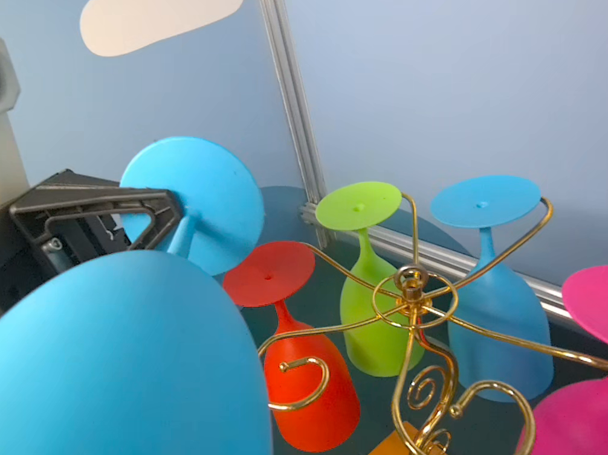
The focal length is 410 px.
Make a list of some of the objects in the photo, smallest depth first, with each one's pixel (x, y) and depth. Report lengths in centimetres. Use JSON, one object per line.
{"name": "red plastic goblet", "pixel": [275, 271], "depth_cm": 32.6}
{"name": "green plastic goblet", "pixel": [378, 349], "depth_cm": 40.2}

